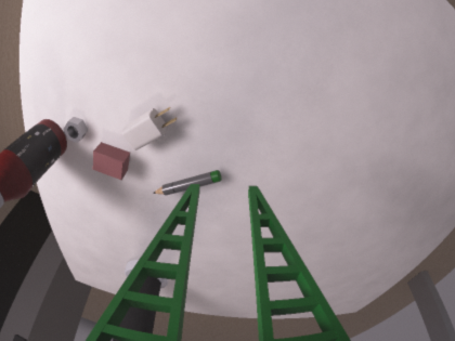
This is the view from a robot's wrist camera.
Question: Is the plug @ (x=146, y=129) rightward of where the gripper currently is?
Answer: No.

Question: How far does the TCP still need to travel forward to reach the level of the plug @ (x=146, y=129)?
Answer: About 4.2 in.

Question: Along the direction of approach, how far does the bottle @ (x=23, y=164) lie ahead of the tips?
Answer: About 2.0 in.

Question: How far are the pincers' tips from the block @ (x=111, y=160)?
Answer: About 7.0 in.

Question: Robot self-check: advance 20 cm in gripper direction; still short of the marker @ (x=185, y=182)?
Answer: No.

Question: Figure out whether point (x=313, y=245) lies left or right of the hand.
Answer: Right.

